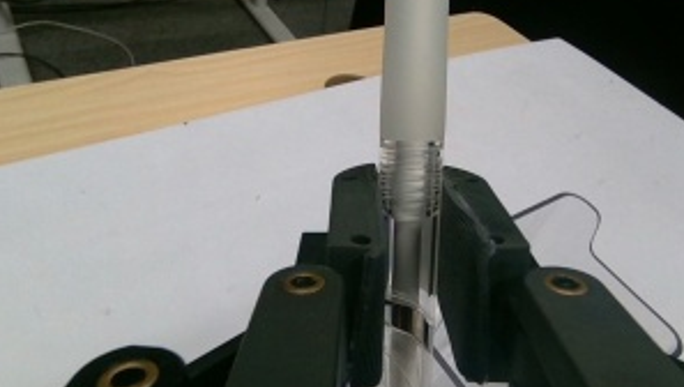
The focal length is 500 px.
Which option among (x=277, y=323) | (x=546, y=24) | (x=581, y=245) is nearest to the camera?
(x=277, y=323)

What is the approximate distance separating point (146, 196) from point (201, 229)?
1.46 inches

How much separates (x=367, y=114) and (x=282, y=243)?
0.130 meters

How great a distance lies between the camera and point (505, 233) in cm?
8.4

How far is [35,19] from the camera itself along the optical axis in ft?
4.926

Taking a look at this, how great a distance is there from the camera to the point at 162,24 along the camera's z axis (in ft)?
5.217

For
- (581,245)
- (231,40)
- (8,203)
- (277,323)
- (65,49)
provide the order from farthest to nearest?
1. (231,40)
2. (65,49)
3. (581,245)
4. (8,203)
5. (277,323)

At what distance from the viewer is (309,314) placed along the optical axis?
6.7 cm

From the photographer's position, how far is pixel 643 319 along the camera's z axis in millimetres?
266

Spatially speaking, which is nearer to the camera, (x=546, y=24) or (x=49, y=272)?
(x=49, y=272)

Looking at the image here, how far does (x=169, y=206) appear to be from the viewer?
272 millimetres

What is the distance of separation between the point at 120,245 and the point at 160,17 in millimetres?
1550

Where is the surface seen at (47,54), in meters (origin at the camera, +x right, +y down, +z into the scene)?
(-0.796, -0.377, 1.404)

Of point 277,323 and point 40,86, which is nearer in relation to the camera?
point 277,323

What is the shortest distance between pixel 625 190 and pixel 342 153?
0.204 metres

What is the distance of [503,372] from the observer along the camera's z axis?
8.3cm

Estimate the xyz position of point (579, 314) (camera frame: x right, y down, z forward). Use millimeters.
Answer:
(32, 16, 65)

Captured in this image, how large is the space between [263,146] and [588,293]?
0.860 ft

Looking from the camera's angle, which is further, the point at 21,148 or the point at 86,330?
the point at 21,148

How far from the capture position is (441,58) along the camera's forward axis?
9.6 centimetres

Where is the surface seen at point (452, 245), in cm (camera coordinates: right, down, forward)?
(2.1, 1.0, 9.4)

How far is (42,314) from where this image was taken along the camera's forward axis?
22.1 cm

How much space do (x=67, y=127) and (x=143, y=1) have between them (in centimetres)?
152.4
